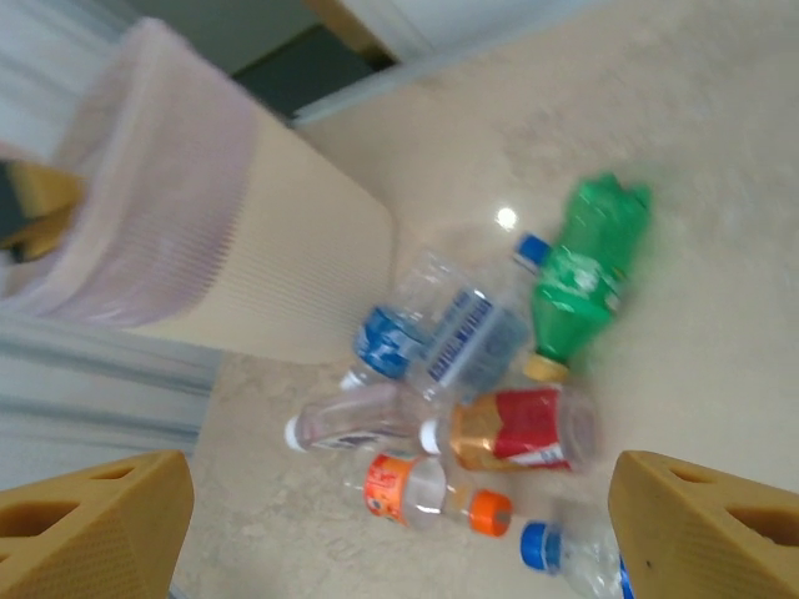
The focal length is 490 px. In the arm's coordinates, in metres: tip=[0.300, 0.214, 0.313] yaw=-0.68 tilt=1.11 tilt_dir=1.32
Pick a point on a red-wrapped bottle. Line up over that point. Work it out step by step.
Red-wrapped bottle: pixel (518, 431)
Going straight down, the gripper lands at: (718, 530)
Offset right in the image ≈ -0.092 m
Offset up in the image ≈ 0.062 m
Image right, in the arm's axes = (cos(yaw), sin(yaw)) = (cos(-0.68), sin(-0.68)) = (0.778, -0.629)
Image up, in the arm's axes = (-sin(yaw), cos(yaw)) = (0.629, 0.778)
Move = offset right × image right + offset up × image up = -0.092 × (0.778, -0.629) + 0.062 × (0.629, 0.778) = (-0.033, 0.106) m
Goal = tip + move = (0.300, 0.214) + (-0.033, 0.106) = (0.267, 0.320) m
Distance to move = √((-0.033)² + 0.106²) = 0.111 m
Already lined up (within 0.02 m)? 0.111 ≥ 0.02, so no
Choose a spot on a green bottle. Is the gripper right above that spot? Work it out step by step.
Green bottle: pixel (581, 268)
Going straight down, the gripper lands at: (718, 530)
Offset right in the image ≈ -0.030 m
Offset up in the image ≈ 0.164 m
Image right, in the arm's axes = (cos(yaw), sin(yaw)) = (cos(-0.68), sin(-0.68)) = (0.778, -0.629)
Image up, in the arm's axes = (-sin(yaw), cos(yaw)) = (0.629, 0.778)
Move = offset right × image right + offset up × image up = -0.030 × (0.778, -0.629) + 0.164 × (0.629, 0.778) = (0.080, 0.146) m
Goal = tip + move = (0.300, 0.214) + (0.080, 0.146) = (0.380, 0.360) m
Distance to move = √(0.080² + 0.146²) = 0.166 m
Lined up (within 0.02 m)? 0.166 ≥ 0.02, so no
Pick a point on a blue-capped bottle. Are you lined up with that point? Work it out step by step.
Blue-capped bottle: pixel (568, 555)
Going straight down, the gripper lands at: (718, 530)
Offset right in the image ≈ -0.095 m
Offset up in the image ≈ -0.013 m
Image right, in the arm's axes = (cos(yaw), sin(yaw)) = (cos(-0.68), sin(-0.68)) = (0.778, -0.629)
Image up, in the arm's axes = (-sin(yaw), cos(yaw)) = (0.629, 0.778)
Move = offset right × image right + offset up × image up = -0.095 × (0.778, -0.629) + (-0.013) × (0.629, 0.778) = (-0.082, 0.050) m
Goal = tip + move = (0.300, 0.214) + (-0.082, 0.050) = (0.218, 0.264) m
Distance to move = √((-0.082)² + 0.050²) = 0.096 m
Lined up (within 0.02 m)? 0.096 ≥ 0.02, so no
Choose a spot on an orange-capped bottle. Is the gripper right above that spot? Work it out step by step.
Orange-capped bottle: pixel (431, 493)
Going straight down, the gripper lands at: (718, 530)
Offset right in the image ≈ -0.189 m
Offset up in the image ≈ 0.031 m
Image right, in the arm's axes = (cos(yaw), sin(yaw)) = (cos(-0.68), sin(-0.68)) = (0.778, -0.629)
Image up, in the arm's axes = (-sin(yaw), cos(yaw)) = (0.629, 0.778)
Move = offset right × image right + offset up × image up = -0.189 × (0.778, -0.629) + 0.031 × (0.629, 0.778) = (-0.128, 0.143) m
Goal = tip + move = (0.300, 0.214) + (-0.128, 0.143) = (0.172, 0.357) m
Distance to move = √((-0.128)² + 0.143²) = 0.192 m
Lined up (within 0.02 m)? 0.192 ≥ 0.02, so no
